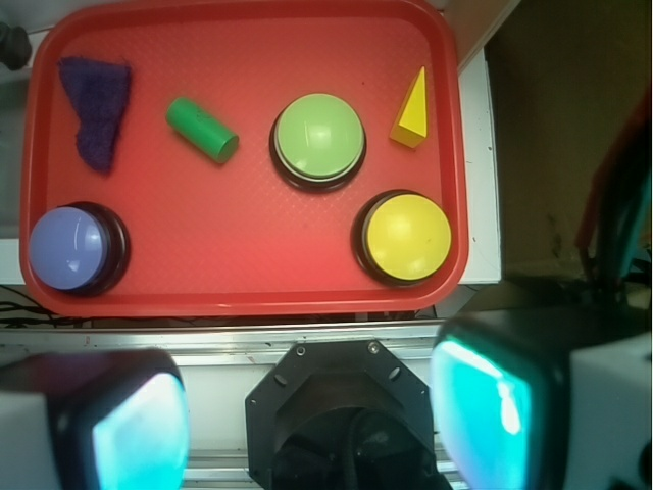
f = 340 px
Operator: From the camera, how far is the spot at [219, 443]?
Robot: I'd estimate 285 millimeters.
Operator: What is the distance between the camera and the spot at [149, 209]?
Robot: Its depth is about 300 millimeters.
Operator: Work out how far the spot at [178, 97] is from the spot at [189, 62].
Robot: Estimated: 36 millimeters.
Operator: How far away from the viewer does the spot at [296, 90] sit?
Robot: The depth is 309 millimeters.
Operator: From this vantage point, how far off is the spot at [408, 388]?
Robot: 262 millimeters, roughly.
